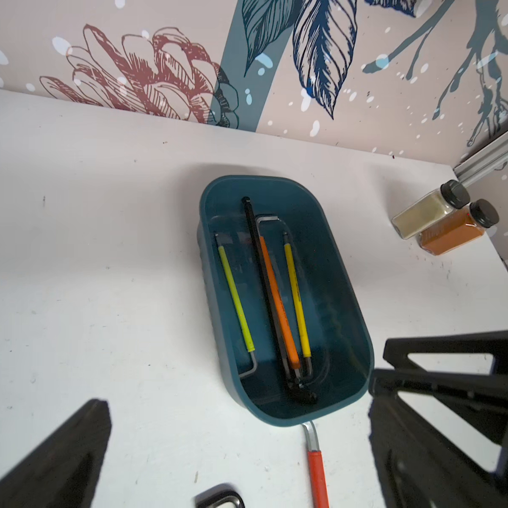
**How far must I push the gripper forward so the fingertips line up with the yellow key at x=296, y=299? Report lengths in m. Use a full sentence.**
The gripper's remaining advance to be level with the yellow key at x=296, y=299 is 0.235 meters.

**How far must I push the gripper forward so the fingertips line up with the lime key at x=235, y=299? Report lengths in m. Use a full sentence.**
The gripper's remaining advance to be level with the lime key at x=235, y=299 is 0.214 meters.

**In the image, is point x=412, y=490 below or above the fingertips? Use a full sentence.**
Point x=412, y=490 appears below the fingertips in the image.

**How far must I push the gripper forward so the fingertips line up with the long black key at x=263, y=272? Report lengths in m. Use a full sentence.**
The gripper's remaining advance to be level with the long black key at x=263, y=272 is 0.231 meters.

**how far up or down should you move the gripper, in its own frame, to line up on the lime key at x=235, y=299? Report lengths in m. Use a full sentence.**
In the gripper frame, the vertical correction needed to align with the lime key at x=235, y=299 is 0.114 meters down.

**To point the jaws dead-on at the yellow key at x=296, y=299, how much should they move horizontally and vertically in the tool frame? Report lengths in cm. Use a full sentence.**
To line the gripper up with the yellow key at x=296, y=299 in its own frame, it should move 7.1 centimeters to the right and 13.0 centimeters down.

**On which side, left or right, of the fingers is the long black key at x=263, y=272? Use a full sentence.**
To grasp the long black key at x=263, y=272, the jaws have to slide right.

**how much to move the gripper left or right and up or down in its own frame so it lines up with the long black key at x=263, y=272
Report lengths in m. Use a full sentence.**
To line the gripper up with the long black key at x=263, y=272 in its own frame, it should move 0.027 meters to the right and 0.091 meters down.

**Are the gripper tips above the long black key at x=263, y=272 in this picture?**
No.

